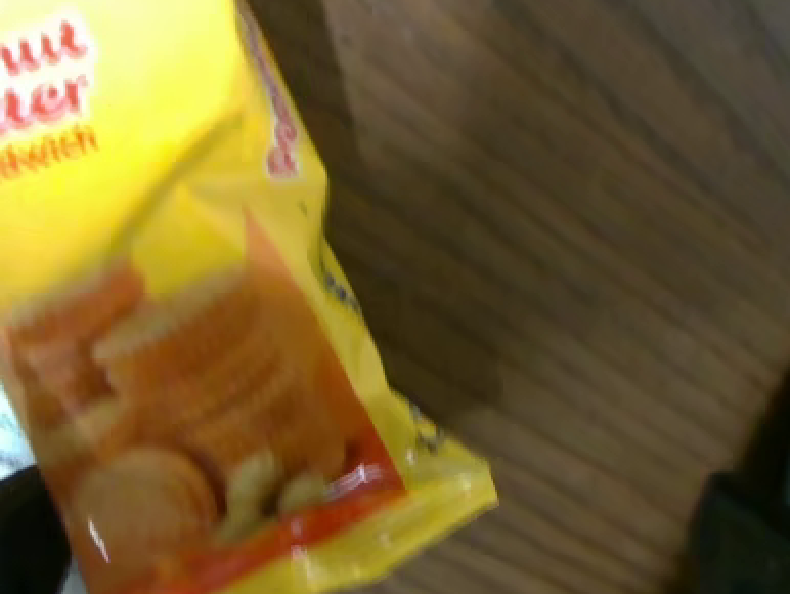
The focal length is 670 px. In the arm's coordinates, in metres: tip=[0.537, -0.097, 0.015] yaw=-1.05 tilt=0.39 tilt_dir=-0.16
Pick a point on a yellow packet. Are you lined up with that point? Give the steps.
Yellow packet: pixel (15, 39)
Going straight down, the gripper lands at: (371, 504)
Offset right in the image ~ -0.039 m
Offset up in the image ~ 0.060 m
Image right, in the arm's axes = (cos(yaw), sin(yaw)) = (cos(-1.05), sin(-1.05)) = (0.498, -0.867)
Image up, in the arm's axes = (-sin(yaw), cos(yaw)) = (0.867, 0.498)
Move = offset right * image right + offset up * image up = -0.039 * (0.498, -0.867) + 0.060 * (0.867, 0.498) = (0.033, 0.064) m
Target = tip + move = (0.537, -0.097) + (0.033, 0.064) = (0.570, -0.033) m
Length of the move = sqrt(0.033**2 + 0.064**2) = 0.072 m
Lined up (within 0.02 m)? 0.072 >= 0.02, so no
